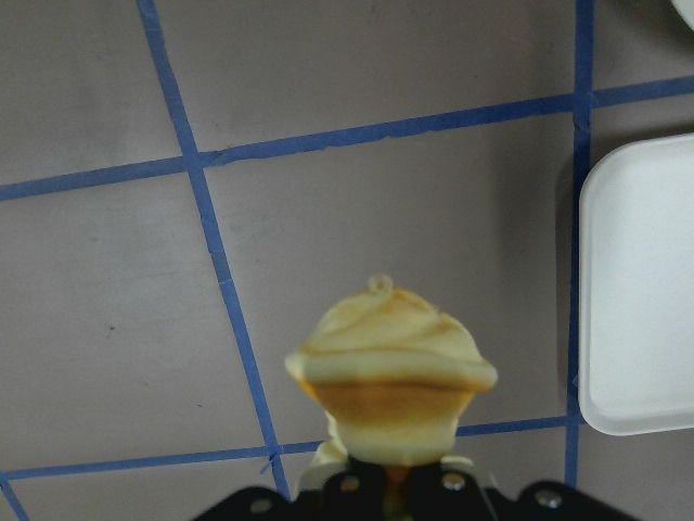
Seen from the camera, point (562, 401) lies at a depth of 38.3 cm.
A string stretched from point (562, 229) to point (280, 22) would measure 21.5 cm.
Point (519, 401) appears at a camera distance of 38.4 cm.
